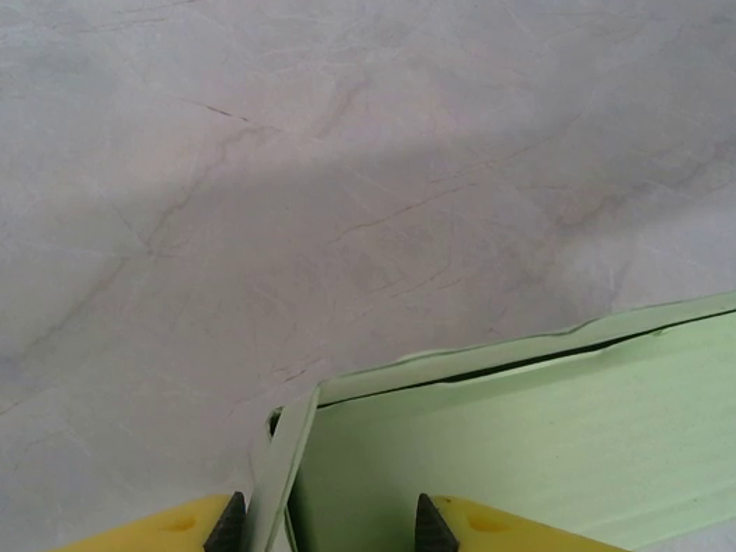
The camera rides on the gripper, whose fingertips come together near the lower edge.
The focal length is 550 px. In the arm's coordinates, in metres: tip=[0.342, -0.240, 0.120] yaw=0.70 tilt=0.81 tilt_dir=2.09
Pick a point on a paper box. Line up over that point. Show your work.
Paper box: at (624, 431)
Spot straight below the gripper: (320, 523)
Offset right in the picture ≈ 0.070 m
Offset up in the picture ≈ 0.018 m
Picture right, in the arm's axes = (cos(yaw), sin(yaw)) = (cos(0.70), sin(0.70)) = (0.765, 0.644)
Picture up, in the arm's axes = (-sin(yaw), cos(yaw)) = (-0.644, 0.765)
Move = offset right × picture right + offset up × picture up = 0.070 × (0.765, 0.644) + 0.018 × (-0.644, 0.765) = (0.042, 0.059) m
Goal = tip + move = (0.342, -0.240) + (0.042, 0.059) = (0.384, -0.181) m
Distance to move = √(0.042² + 0.059²) = 0.072 m
Lined up before the move (within 0.02 m)? 0.072 ≥ 0.02, so no
